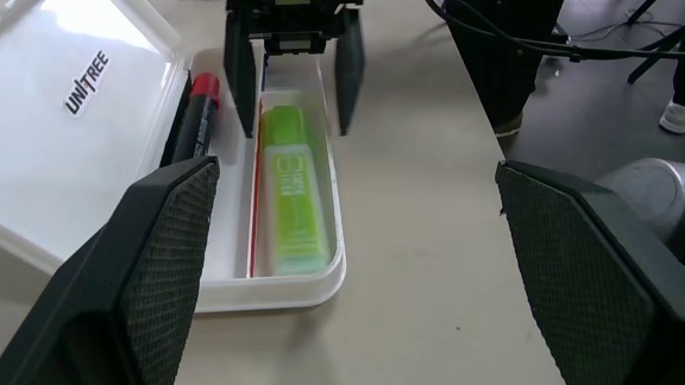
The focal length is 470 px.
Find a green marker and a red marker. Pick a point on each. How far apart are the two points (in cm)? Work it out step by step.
Green marker: pixel (299, 251), depth ≈ 19.5 cm
Red marker: pixel (193, 140), depth ≈ 24.0 cm
Gap across the image ≈ 7.3 cm
Depth gap = 24.0 - 19.5 = 4.5 cm
Total distance = √(gap across the image² + depth gap²) = √(7.3² + 4.5²) = 8.6 cm
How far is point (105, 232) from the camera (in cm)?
6.8
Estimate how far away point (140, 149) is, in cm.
23.4
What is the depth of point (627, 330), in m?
0.061
